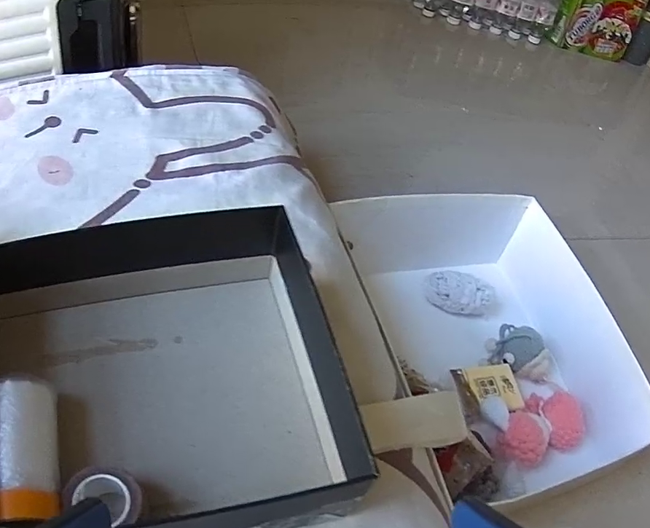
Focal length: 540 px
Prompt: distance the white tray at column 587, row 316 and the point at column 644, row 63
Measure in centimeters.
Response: 146.4

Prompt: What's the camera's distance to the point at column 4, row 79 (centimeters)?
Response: 50.0

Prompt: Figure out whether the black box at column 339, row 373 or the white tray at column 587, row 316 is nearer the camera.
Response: black box

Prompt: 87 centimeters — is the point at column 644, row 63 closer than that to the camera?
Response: No

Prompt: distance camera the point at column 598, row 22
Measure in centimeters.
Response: 133.6

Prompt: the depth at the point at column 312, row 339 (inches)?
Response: 12.1

